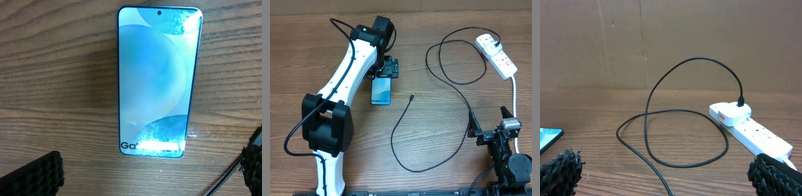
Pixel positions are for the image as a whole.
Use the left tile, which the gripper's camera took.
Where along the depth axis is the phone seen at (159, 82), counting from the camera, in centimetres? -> Roughly 17.2 centimetres.
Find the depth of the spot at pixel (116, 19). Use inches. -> I'd say 6.3 inches.
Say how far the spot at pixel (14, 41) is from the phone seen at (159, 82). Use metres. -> About 0.150 metres, straight-line.
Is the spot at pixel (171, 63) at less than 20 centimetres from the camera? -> yes
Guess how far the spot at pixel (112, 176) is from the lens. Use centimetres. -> The spot at pixel (112, 176) sits about 23.3 centimetres away.
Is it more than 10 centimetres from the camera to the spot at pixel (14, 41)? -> yes
